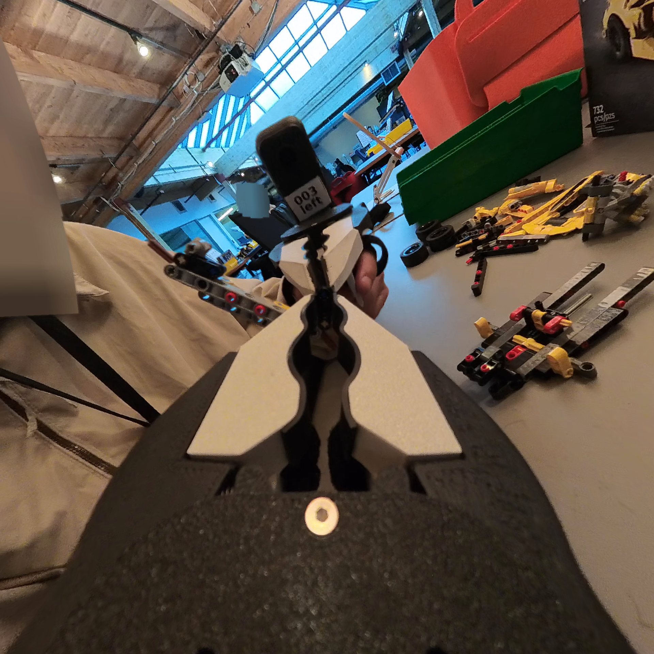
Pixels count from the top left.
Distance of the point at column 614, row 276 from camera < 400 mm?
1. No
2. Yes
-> 2
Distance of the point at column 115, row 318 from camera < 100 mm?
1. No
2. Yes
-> 1
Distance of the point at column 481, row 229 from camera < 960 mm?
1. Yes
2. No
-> 1
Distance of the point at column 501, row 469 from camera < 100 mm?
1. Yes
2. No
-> 1
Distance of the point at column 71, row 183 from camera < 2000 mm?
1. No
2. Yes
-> 1
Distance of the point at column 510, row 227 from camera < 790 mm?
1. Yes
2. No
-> 1
